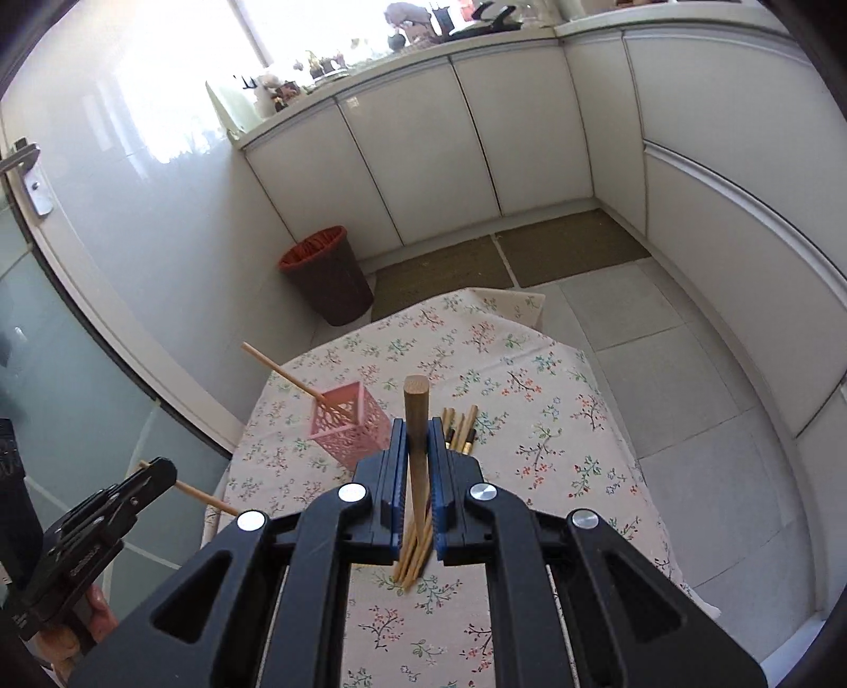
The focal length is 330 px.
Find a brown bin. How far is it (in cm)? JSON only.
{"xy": [328, 274], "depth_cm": 101.3}
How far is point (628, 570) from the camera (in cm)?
4.6
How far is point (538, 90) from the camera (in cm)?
78.0
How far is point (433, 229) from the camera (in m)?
1.197
